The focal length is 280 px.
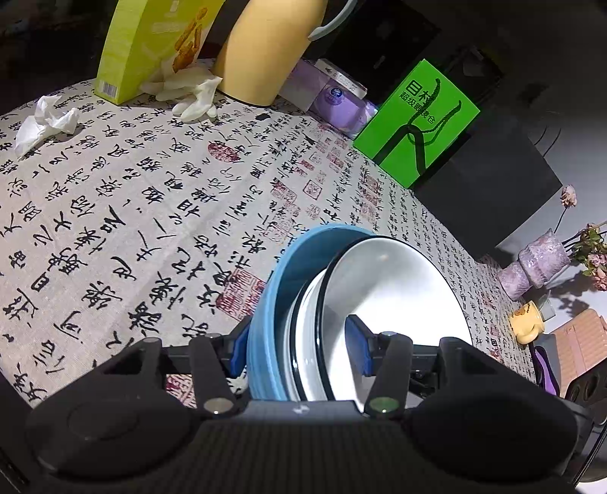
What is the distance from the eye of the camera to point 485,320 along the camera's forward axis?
0.491 m

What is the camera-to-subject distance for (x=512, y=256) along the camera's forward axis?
1191mm

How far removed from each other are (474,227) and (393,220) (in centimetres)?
31.1

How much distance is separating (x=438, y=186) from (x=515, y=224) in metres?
0.240

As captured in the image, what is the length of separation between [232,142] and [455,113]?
501mm

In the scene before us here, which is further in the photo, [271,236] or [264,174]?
[264,174]

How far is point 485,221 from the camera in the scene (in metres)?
0.619

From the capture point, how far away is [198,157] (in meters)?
0.301

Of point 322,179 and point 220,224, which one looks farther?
point 322,179

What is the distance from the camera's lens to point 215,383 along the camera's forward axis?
7.0 centimetres

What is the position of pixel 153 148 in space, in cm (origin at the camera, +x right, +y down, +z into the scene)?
(-16.6, -11.7, 27.0)

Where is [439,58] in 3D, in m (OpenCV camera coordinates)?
(1.692, -2.401, 2.589)

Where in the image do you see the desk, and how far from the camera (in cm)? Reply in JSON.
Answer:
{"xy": [114, 213], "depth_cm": 20.1}

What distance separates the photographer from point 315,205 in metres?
0.377

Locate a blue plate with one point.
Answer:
(279, 288)

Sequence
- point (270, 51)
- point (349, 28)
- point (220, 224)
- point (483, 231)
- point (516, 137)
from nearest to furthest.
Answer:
point (220, 224), point (270, 51), point (516, 137), point (483, 231), point (349, 28)

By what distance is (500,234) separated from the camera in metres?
0.612

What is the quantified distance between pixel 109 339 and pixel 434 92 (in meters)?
0.691

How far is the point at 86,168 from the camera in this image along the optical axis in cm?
20.5
